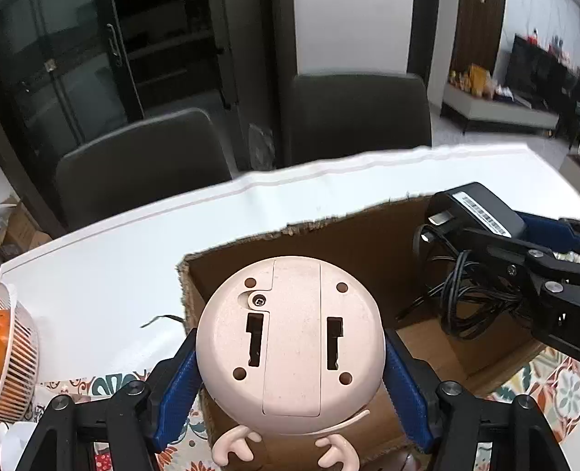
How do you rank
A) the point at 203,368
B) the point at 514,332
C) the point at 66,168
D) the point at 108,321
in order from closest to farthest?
the point at 203,368
the point at 514,332
the point at 108,321
the point at 66,168

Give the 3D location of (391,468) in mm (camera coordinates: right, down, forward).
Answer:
(88, 197, 168)

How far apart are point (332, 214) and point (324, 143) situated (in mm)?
311

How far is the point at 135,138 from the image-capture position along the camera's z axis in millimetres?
454

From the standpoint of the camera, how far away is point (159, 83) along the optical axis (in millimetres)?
2445

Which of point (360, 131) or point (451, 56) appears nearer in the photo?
point (360, 131)

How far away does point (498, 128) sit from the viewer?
2066 mm

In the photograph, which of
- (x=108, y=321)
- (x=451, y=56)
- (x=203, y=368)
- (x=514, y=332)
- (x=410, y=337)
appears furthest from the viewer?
(x=451, y=56)

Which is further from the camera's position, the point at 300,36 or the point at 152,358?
the point at 300,36

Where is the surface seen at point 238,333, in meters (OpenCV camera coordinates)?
(-0.016, 0.031, 0.085)

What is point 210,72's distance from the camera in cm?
254.4

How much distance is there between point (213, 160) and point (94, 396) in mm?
434

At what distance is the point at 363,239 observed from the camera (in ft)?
0.70

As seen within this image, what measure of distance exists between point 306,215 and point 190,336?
328 millimetres

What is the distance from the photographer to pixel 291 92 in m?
0.59

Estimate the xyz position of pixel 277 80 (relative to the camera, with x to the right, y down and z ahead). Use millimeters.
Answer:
(-63, -772, 1245)

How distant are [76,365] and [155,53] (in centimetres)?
302.8

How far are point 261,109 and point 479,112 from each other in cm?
191.0

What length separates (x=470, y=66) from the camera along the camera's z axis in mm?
1833

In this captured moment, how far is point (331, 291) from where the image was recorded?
3.78 inches

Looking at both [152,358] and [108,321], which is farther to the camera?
[108,321]

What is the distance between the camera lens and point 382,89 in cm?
60.9
